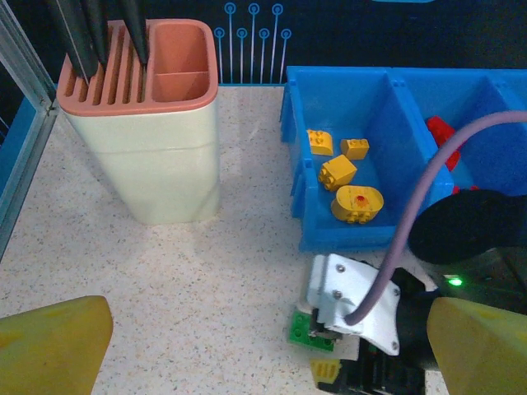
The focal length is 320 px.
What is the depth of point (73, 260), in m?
0.39
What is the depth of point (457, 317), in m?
0.08
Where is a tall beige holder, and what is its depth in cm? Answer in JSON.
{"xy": [149, 127], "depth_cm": 26.9}
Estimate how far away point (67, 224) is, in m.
0.41
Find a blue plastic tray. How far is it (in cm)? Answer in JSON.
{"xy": [380, 104], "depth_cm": 46.1}
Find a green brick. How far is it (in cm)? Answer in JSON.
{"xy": [299, 333], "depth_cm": 34.2}
